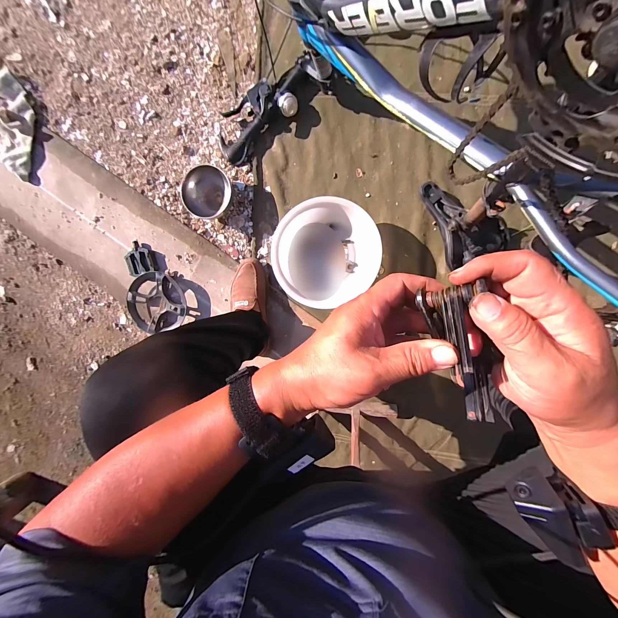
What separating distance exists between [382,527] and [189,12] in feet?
3.486

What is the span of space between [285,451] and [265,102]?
715mm

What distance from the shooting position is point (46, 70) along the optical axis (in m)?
0.660

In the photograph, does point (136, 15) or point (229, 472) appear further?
point (136, 15)

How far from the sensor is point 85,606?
15.9cm

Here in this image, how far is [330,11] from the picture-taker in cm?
37.0

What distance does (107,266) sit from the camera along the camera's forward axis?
0.748 meters

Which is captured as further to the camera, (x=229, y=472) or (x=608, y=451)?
(x=229, y=472)

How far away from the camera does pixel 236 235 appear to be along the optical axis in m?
0.714

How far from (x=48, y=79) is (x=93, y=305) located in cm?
58.6

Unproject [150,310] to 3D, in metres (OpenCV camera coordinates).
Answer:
(-0.465, 0.005, 0.765)

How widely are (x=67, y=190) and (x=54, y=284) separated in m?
0.284

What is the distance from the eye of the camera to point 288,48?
2.010ft

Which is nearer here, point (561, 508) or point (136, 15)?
point (561, 508)

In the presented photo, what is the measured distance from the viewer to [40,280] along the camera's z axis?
30.83 inches

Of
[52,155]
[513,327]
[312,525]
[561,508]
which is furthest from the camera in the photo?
[52,155]

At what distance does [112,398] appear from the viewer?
0.265m

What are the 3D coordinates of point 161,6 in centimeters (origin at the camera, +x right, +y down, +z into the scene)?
(-35.7, -73.2, 63.2)

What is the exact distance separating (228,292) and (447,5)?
2.144 feet

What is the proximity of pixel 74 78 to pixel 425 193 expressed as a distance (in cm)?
92.3

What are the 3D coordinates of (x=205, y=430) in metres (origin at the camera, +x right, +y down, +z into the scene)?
(-0.081, 0.095, 0.203)

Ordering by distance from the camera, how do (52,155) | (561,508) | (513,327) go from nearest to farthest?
(513,327)
(561,508)
(52,155)

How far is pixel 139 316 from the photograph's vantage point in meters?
0.762
